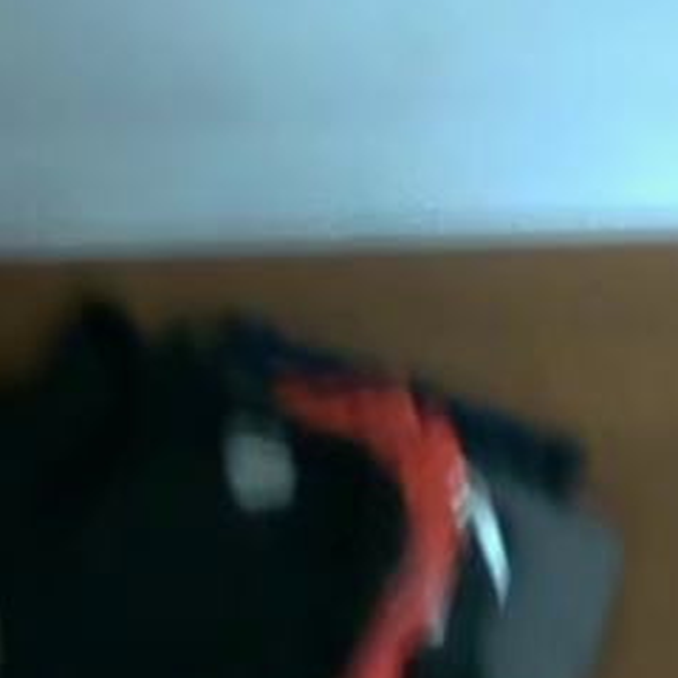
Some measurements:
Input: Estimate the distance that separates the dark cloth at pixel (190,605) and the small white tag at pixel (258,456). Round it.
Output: 0.06 m
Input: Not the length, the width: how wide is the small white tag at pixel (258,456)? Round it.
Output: 0.03 m
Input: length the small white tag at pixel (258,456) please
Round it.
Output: 0.04 m
